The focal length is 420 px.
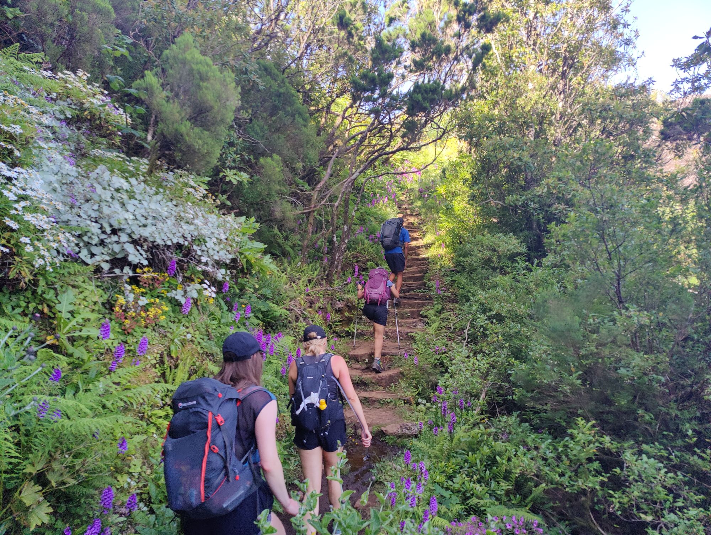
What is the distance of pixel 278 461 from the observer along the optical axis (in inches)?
91.7

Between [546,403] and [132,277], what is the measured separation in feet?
15.4

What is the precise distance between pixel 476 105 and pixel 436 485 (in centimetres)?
831

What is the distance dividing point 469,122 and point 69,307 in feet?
28.5

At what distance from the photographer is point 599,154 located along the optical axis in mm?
5238

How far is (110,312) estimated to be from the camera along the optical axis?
13.6 ft

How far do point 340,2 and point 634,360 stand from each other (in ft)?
28.6

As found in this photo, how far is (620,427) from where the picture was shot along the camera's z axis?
13.0ft

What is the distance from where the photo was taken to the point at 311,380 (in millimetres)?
3232

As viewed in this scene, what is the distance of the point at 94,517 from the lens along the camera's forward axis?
2.87m

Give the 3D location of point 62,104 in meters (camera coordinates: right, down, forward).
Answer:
(-3.25, -1.81, 4.69)

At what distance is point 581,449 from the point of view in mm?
3586

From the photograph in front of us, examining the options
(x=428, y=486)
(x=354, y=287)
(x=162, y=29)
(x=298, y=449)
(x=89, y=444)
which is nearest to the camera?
(x=89, y=444)

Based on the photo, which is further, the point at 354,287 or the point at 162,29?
the point at 354,287

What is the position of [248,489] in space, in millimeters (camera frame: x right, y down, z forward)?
(-548, 1134, 2164)

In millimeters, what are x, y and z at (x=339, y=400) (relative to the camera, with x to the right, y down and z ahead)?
(-129, 1061, 3381)

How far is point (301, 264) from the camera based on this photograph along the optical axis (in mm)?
8531

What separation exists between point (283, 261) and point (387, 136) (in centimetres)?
391

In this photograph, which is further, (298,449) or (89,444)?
(298,449)

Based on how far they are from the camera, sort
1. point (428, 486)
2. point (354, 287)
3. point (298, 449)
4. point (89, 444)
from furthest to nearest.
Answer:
point (354, 287)
point (428, 486)
point (298, 449)
point (89, 444)

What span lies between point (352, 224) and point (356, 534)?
9.64 metres

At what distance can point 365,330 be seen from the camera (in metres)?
8.33

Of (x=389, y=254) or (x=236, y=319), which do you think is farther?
(x=389, y=254)
